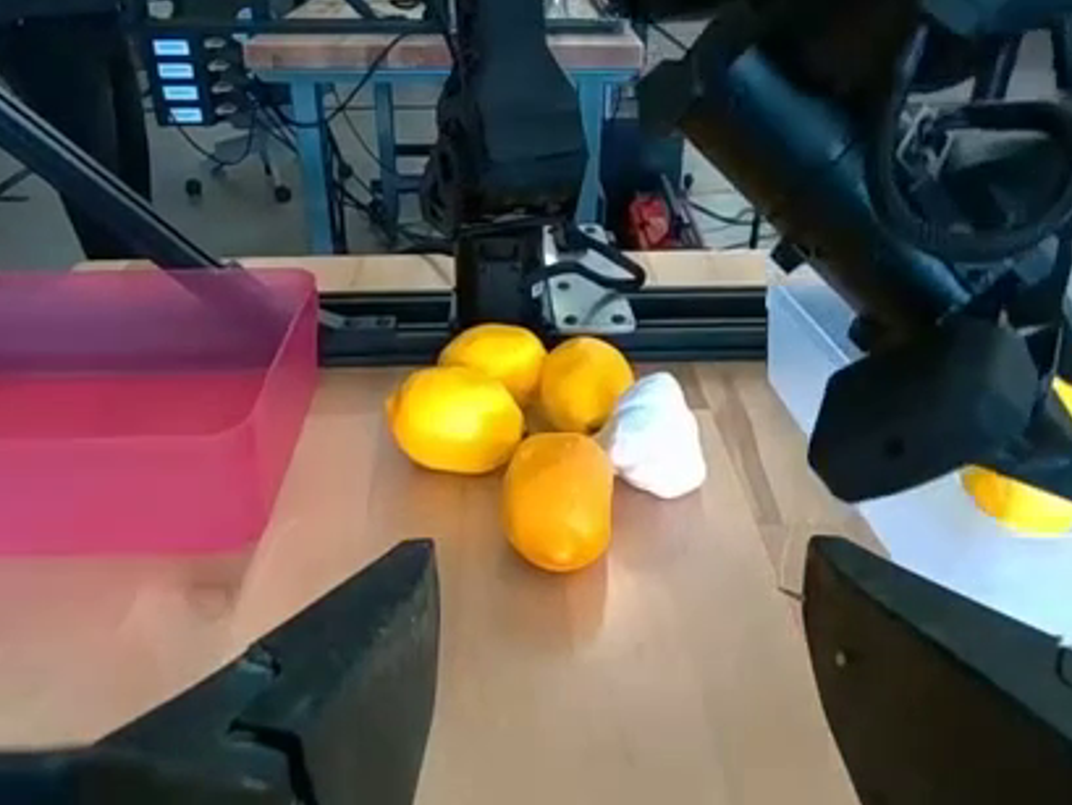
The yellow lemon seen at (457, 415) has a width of 6.8 cm.
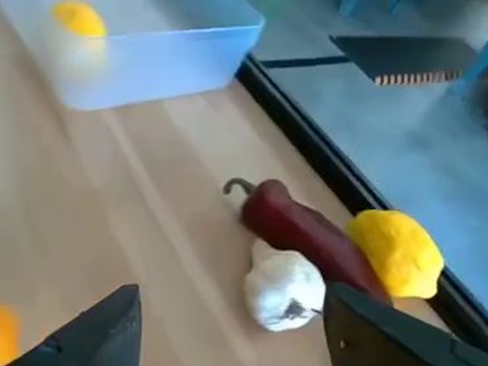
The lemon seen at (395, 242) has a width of 4.3 cm.
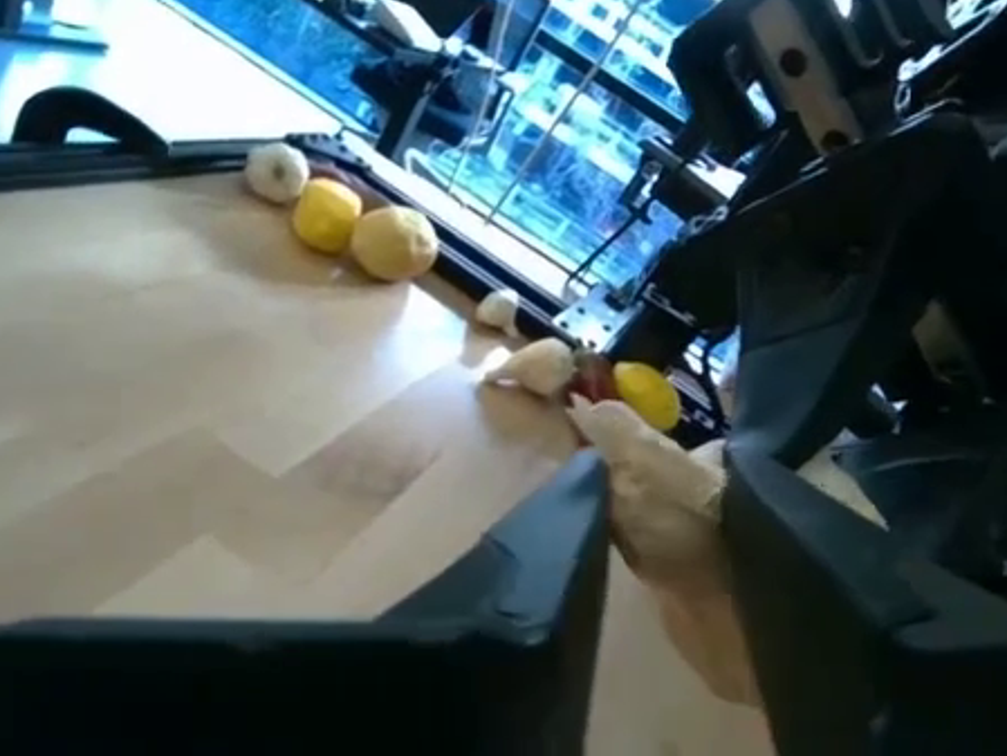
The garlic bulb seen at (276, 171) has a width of 4.6 cm.
